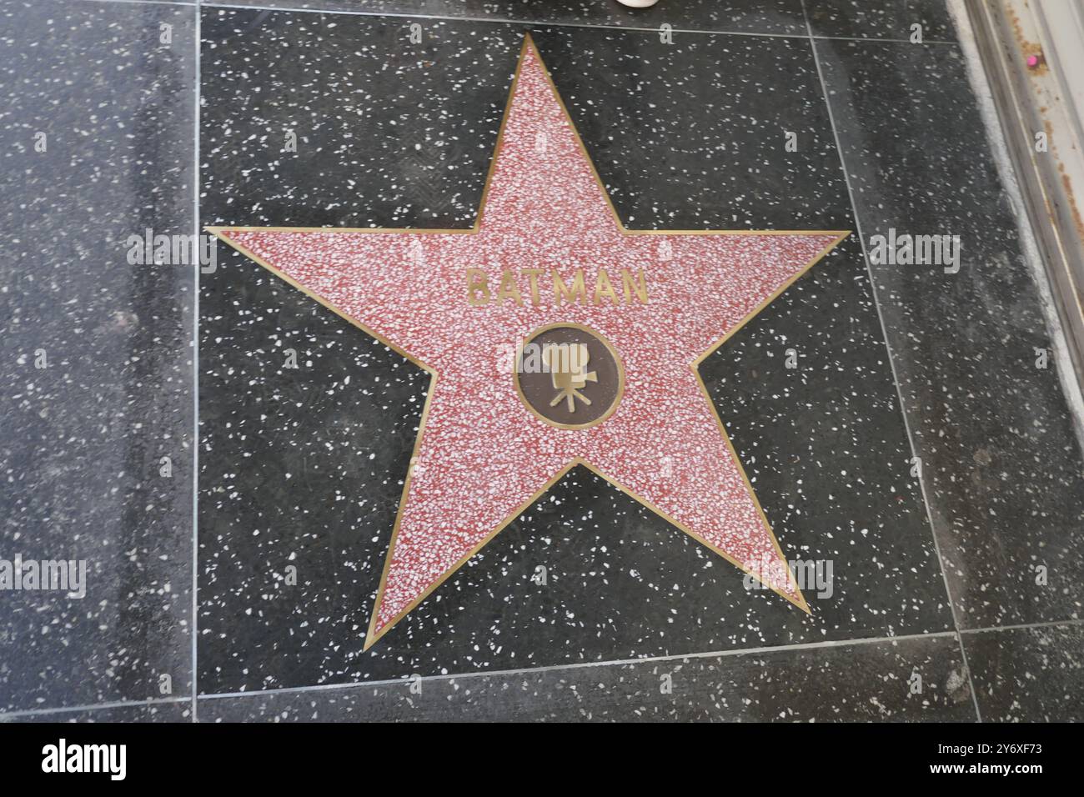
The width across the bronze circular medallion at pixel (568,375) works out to 0.14 m.
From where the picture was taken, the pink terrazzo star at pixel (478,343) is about 1.47 m away.
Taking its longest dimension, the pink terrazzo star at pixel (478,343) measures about 0.87 m.
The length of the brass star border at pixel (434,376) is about 0.85 m.
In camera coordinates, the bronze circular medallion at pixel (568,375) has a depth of 1.47 m.
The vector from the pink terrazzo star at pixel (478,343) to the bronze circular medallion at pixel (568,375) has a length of 0.12 m.
